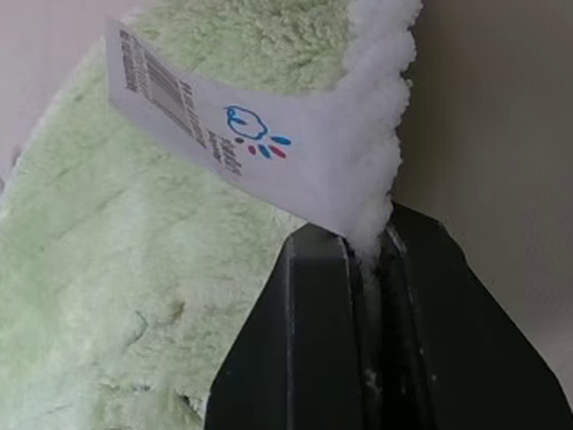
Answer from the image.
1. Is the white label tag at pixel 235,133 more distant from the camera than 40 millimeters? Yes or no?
yes
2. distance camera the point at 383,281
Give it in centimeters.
8 centimeters
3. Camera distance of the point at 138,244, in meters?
0.14 meters
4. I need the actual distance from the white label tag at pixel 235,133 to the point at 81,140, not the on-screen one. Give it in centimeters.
7 centimeters
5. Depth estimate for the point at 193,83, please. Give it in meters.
0.10 meters
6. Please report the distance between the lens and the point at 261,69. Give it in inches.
5 inches
